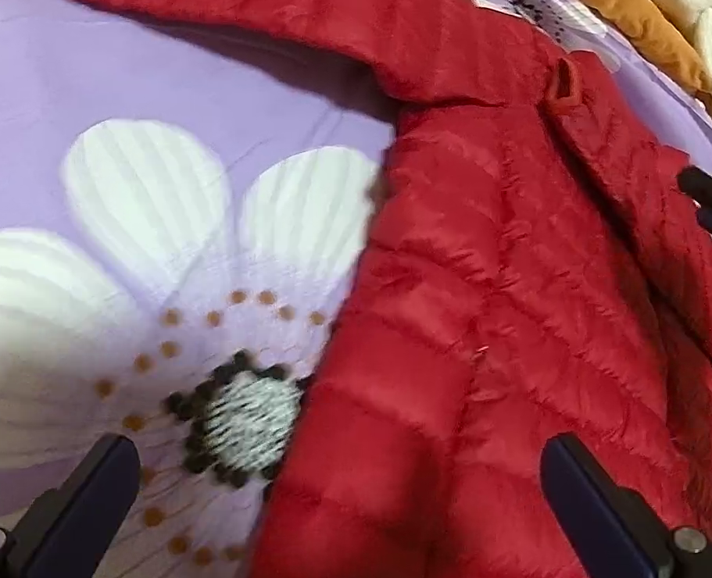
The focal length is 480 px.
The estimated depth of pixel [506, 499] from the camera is 15.3 centimeters.
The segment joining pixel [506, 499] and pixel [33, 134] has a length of 21.2 centimeters.
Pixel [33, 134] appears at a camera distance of 13.8 centimeters.
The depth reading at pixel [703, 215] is 22.8 centimeters.
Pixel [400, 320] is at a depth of 16.9 centimeters.
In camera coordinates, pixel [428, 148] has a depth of 21.0 centimeters.
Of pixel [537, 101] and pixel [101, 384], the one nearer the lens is pixel [101, 384].
